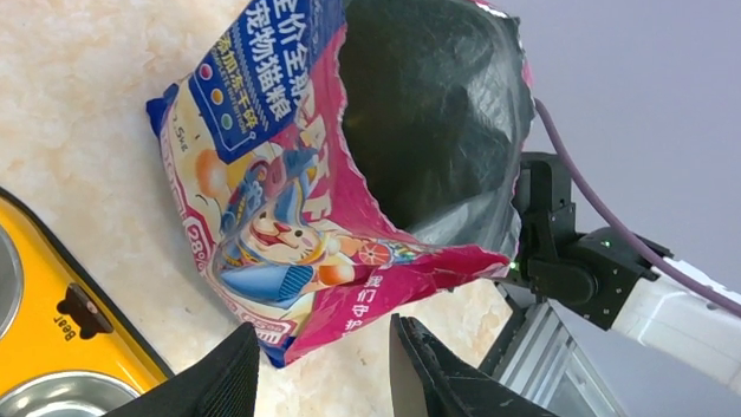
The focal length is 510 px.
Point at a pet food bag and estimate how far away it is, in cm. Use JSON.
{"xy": [288, 145], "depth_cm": 32.9}
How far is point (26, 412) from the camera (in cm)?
37.8
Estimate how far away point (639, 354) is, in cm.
74.5
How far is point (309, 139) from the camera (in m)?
0.292
